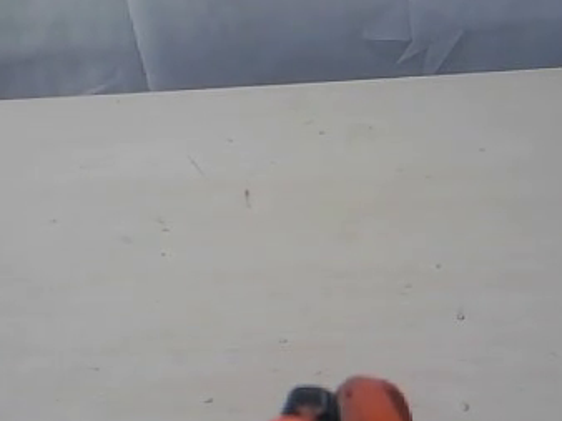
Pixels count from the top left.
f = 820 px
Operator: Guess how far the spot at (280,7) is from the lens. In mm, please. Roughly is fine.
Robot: The spot at (280,7) sits about 724 mm away.
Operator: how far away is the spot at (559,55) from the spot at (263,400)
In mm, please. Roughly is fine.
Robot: Around 487 mm, point to point.
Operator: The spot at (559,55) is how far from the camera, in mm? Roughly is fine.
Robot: Somewhere near 722 mm.
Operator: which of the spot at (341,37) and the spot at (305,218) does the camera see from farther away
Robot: the spot at (341,37)
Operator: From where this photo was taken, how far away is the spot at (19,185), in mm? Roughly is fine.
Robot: 576 mm from the camera.
